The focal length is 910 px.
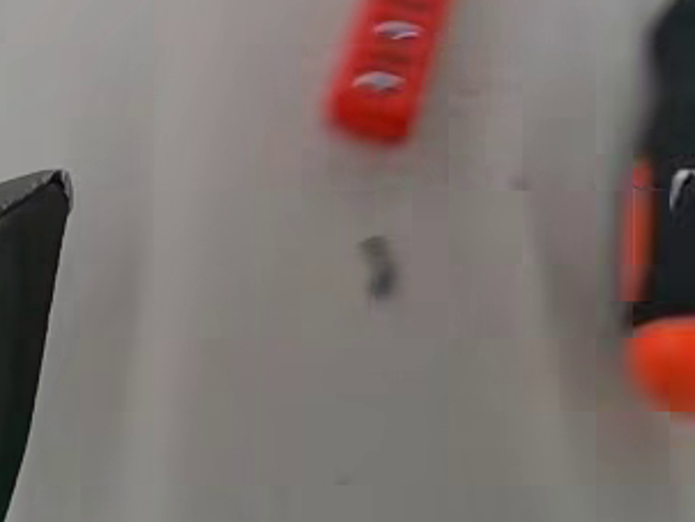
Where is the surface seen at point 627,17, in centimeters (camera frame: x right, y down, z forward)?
(5.9, -5.1, 18.9)

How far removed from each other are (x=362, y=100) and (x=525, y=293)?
4.6 centimetres

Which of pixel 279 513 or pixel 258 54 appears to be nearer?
pixel 279 513

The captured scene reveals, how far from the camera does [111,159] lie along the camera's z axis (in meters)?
0.17

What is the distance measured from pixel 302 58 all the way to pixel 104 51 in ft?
0.13

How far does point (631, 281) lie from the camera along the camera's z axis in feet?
0.53

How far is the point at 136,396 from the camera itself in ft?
0.48

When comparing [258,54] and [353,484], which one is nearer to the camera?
[353,484]

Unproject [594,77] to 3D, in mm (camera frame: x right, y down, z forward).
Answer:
(50, -37, 182)

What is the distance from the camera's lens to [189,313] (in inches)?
6.09

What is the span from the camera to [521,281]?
0.533ft

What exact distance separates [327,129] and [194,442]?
63 mm

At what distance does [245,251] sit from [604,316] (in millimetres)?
63

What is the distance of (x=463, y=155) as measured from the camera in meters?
0.17

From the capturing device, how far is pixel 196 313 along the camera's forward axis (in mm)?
155

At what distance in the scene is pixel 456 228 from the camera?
0.17 metres

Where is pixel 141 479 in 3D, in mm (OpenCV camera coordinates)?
(-32, 33, 142)

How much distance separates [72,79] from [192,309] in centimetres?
5.4

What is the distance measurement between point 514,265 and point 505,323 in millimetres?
11

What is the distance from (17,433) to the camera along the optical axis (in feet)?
0.28
